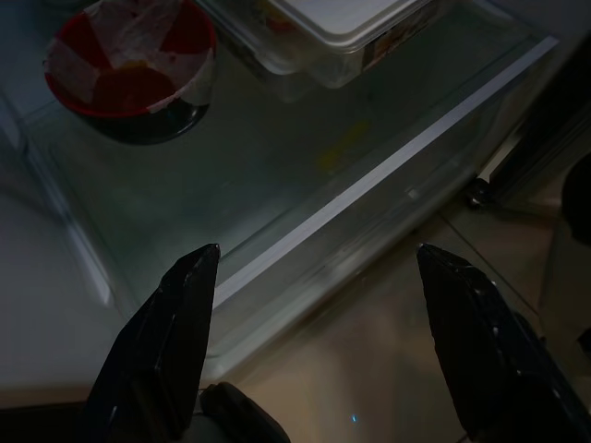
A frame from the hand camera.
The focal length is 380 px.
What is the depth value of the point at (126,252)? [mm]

Approx. 294 mm.

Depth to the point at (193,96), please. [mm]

Approx. 259 mm.

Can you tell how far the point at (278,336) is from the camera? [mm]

Approx. 498 mm.

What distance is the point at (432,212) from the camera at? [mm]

Approx. 532 mm.

